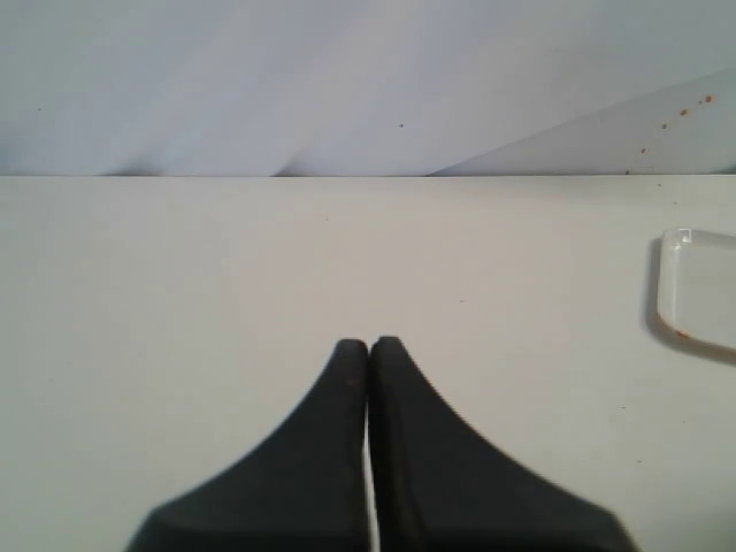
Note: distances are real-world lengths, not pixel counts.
**Question:** Next, the distance between point (68,530) and point (77,174). A rough figure will do. Reply in plain English.
**Answer:** About 21 inches, straight-line.

**Question:** Between point (181,46) and point (63,177), which is at greater depth? Reply in plain English.
**Answer:** Point (63,177).

**Question:** Is point (204,254) in excess of 31 inches from the lens? Yes or no?
**Answer:** no

